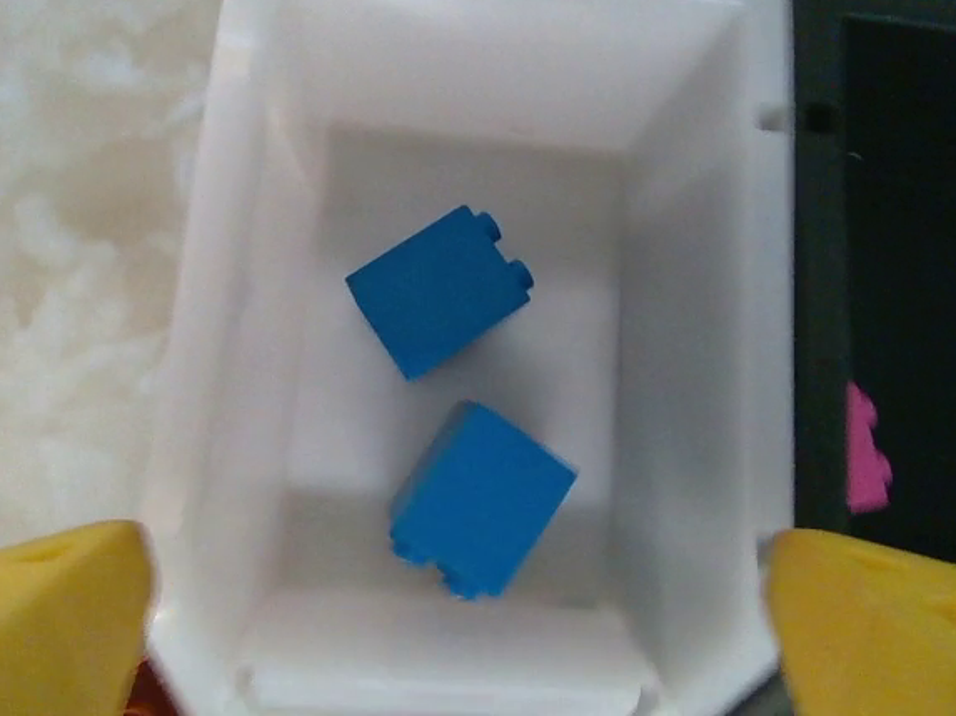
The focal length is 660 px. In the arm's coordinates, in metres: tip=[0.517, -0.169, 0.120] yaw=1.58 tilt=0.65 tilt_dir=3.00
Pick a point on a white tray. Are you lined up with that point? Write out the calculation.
White tray: at (206, 334)
Spot straight below the gripper: (424, 511)
Gap right in the image ≈ -0.045 m
Gap up in the image ≈ 0.036 m
Image right, in the arm's axes = (cos(yaw), sin(yaw)) = (cos(1.58), sin(1.58)) = (-0.009, 1.000)
Image up, in the arm's axes = (-sin(yaw), cos(yaw)) = (-1.000, -0.009)
Move = gap right × image right + gap up × image up = -0.045 × (-0.009, 1.000) + 0.036 × (-1.000, -0.009) = (-0.036, -0.045) m
Goal = tip + move = (0.517, -0.169) + (-0.036, -0.045) = (0.481, -0.214) m
Length of the move = √((-0.036)² + (-0.045)²) = 0.058 m
Lined up (within 0.02 m)? 0.058 ≥ 0.02, so no
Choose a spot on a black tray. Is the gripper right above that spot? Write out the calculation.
Black tray: at (915, 216)
Spot straight below the gripper: (424, 511)
Gap right in the image ≈ 0.165 m
Gap up in the image ≈ 0.092 m
Image right, in the arm's axes = (cos(yaw), sin(yaw)) = (cos(1.58), sin(1.58)) = (-0.009, 1.000)
Image up, in the arm's axes = (-sin(yaw), cos(yaw)) = (-1.000, -0.009)
Move = gap right × image right + gap up × image up = 0.165 × (-0.009, 1.000) + 0.092 × (-1.000, -0.009) = (-0.093, 0.164) m
Goal = tip + move = (0.517, -0.169) + (-0.093, 0.164) = (0.424, -0.005) m
Length of the move = √((-0.093)² + 0.164²) = 0.189 m
Lined up (within 0.02 m)? 0.189 ≥ 0.02, so no
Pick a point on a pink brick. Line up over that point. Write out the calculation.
Pink brick: at (868, 449)
Spot straight below the gripper: (424, 511)
Gap right in the image ≈ 0.116 m
Gap up in the image ≈ 0.016 m
Image right, in the arm's axes = (cos(yaw), sin(yaw)) = (cos(1.58), sin(1.58)) = (-0.009, 1.000)
Image up, in the arm's axes = (-sin(yaw), cos(yaw)) = (-1.000, -0.009)
Move = gap right × image right + gap up × image up = 0.116 × (-0.009, 1.000) + 0.016 × (-1.000, -0.009) = (-0.017, 0.116) m
Goal = tip + move = (0.517, -0.169) + (-0.017, 0.116) = (0.500, -0.053) m
Length of the move = √((-0.017)² + 0.116²) = 0.117 m
Lined up already (within 0.02 m)? 0.117 ≥ 0.02, so no
